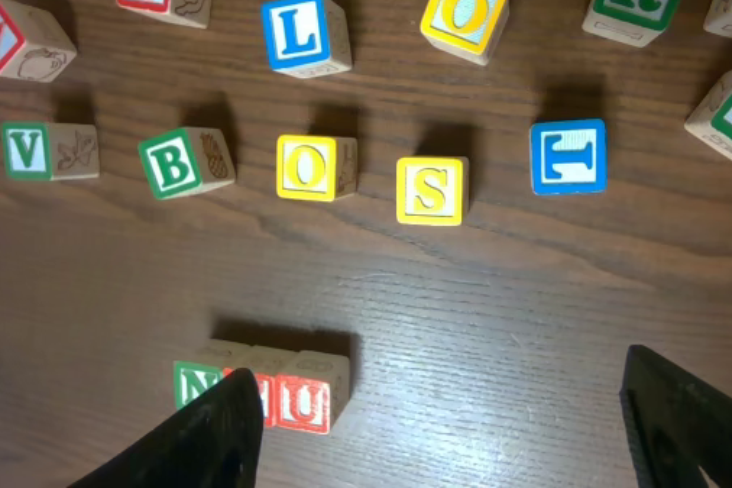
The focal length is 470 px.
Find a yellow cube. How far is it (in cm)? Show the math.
Pixel: (433, 183)
Endpoints: (397, 191), (467, 191)
Apparent span = 467 - 397 = 70 px
Actual span ~ 3.2 cm
Depth = focal length * actual span / apparent span = 470 * 3.2 / 70 = 21.5 cm
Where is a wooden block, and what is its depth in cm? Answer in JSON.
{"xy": [18, 38], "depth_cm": 23.9}
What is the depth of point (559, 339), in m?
0.242
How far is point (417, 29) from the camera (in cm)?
23.0
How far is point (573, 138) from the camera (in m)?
0.196
